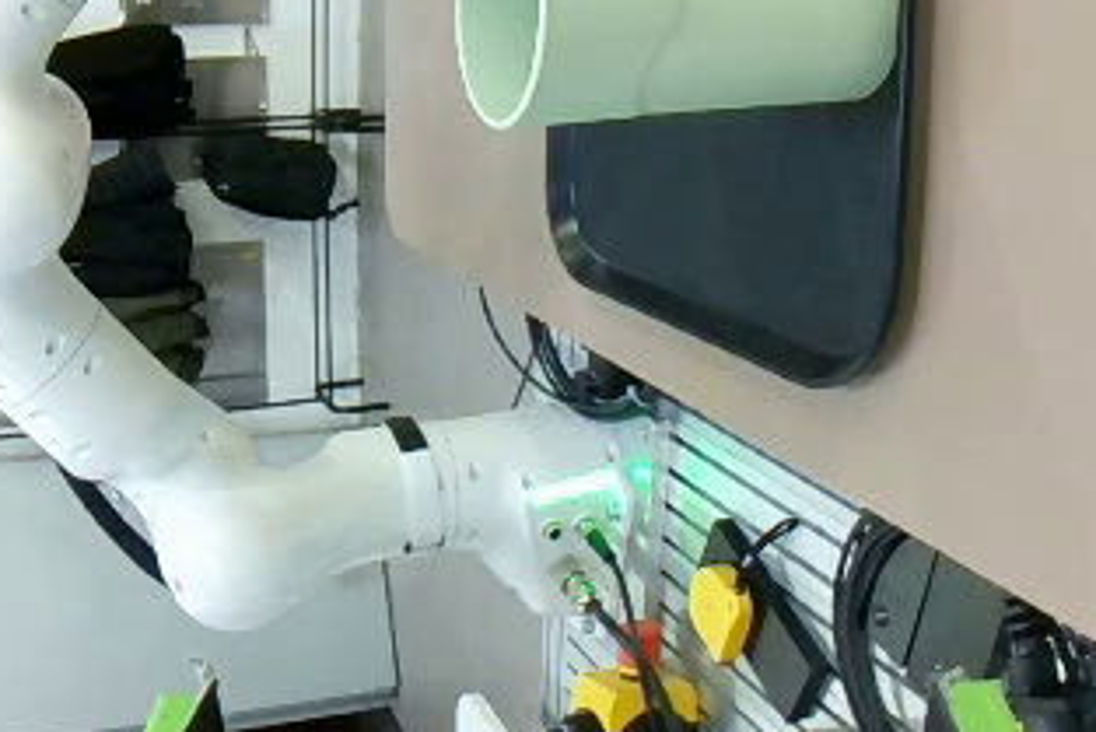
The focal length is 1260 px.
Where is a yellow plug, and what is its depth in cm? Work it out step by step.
Pixel: (723, 604)
Edges: (723, 565), (723, 663)
Apparent size = 663 − 565 = 98 px
True size ≈ 7.0 cm
Depth = focal length × true size / apparent size = 1260 × 7.0 / 98 = 90.0 cm
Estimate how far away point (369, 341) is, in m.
4.402
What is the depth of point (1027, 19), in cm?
41.0
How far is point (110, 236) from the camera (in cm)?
381.7
